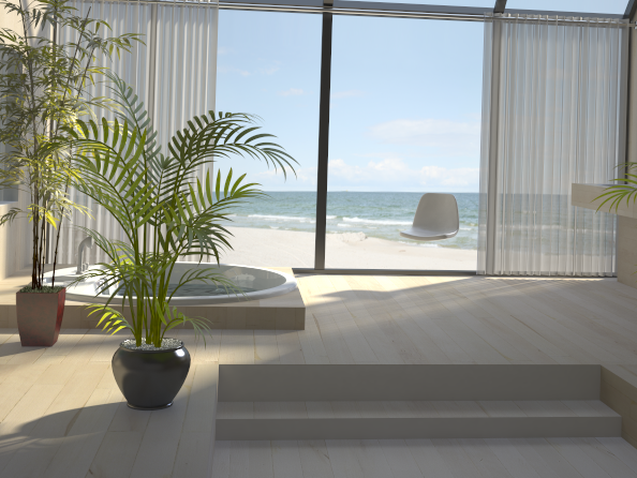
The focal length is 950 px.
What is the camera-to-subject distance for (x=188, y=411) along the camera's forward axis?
374cm

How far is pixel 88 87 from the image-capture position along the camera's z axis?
7166 mm

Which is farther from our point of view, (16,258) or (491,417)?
(16,258)

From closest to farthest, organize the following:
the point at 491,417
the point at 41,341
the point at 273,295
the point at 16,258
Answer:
the point at 491,417, the point at 41,341, the point at 273,295, the point at 16,258

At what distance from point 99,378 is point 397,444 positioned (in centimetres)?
131

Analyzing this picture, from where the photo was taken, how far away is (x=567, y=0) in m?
17.0

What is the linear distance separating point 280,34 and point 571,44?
10636 millimetres

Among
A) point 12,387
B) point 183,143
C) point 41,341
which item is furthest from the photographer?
point 41,341

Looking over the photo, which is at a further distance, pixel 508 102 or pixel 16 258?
pixel 508 102

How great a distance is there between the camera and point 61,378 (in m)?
4.18

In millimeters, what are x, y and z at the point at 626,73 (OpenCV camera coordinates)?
(2469, -1318, 7398)

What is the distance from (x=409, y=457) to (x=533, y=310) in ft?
7.60

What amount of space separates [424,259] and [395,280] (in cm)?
1065

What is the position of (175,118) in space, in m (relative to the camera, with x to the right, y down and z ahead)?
(-1.09, -0.92, 7.23)

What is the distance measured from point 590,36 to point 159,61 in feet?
11.2

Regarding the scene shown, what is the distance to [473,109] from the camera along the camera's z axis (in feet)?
57.3

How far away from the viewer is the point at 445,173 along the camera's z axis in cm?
1764

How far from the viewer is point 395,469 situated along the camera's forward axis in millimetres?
3921

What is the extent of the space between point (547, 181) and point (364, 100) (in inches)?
409

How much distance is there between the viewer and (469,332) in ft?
17.6

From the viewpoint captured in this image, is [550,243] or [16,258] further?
[550,243]

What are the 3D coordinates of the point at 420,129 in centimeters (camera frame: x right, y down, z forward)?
(192, -205, 1761)

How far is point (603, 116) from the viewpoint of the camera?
749 centimetres
